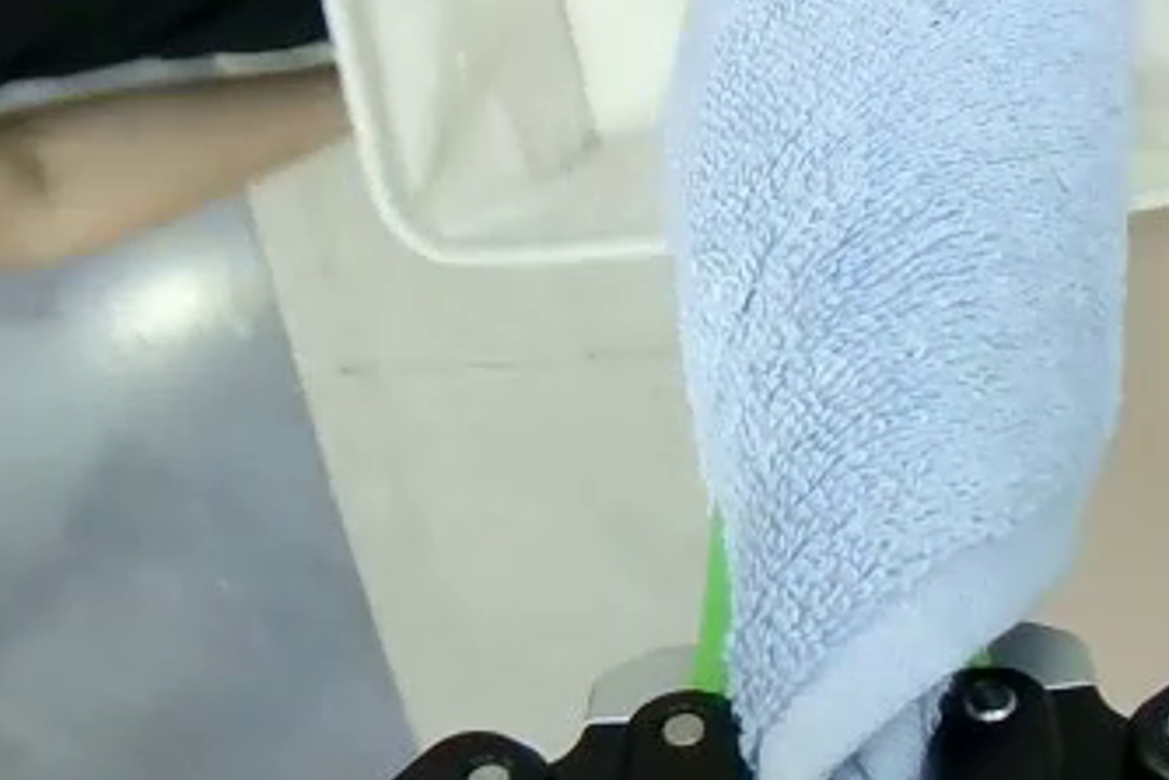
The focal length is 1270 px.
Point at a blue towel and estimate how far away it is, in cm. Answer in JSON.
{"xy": [904, 75], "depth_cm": 12.5}
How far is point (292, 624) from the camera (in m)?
2.028
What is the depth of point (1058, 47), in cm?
12.8
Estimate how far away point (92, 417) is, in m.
2.085
